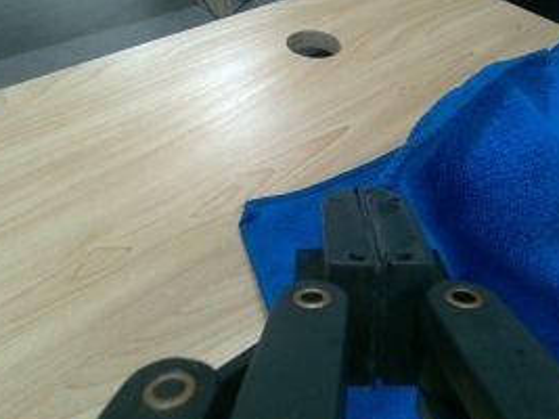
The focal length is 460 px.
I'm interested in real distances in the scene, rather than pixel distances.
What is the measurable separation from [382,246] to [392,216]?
0.016 m

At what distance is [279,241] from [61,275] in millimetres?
113

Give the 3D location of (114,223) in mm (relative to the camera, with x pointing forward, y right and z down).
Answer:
(264, -93, 8)

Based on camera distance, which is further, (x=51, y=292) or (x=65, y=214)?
(x=65, y=214)

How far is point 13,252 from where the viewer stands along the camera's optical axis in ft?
0.822

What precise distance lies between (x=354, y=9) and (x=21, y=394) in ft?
1.393

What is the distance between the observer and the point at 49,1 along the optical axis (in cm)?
162.4

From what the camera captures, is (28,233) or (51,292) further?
(28,233)

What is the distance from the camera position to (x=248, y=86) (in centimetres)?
35.8

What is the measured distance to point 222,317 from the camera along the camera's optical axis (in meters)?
0.227

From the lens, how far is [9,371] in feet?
0.685

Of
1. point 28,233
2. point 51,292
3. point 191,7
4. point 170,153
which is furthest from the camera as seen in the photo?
point 191,7

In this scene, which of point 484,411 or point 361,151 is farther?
point 361,151

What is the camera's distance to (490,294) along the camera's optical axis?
0.233 ft

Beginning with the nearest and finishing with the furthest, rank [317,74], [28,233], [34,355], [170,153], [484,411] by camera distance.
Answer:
[484,411] → [34,355] → [28,233] → [170,153] → [317,74]

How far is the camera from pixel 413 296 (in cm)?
7.9

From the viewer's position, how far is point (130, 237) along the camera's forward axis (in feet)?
0.847

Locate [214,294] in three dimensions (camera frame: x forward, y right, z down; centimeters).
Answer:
(23.6, -3.2, 4.3)

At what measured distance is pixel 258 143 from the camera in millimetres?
313

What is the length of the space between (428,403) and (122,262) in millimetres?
205

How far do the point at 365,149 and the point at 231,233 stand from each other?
0.376ft

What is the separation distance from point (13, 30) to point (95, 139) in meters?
1.468

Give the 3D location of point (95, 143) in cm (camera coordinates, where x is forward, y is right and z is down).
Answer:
(30.9, -12.1, -4.4)
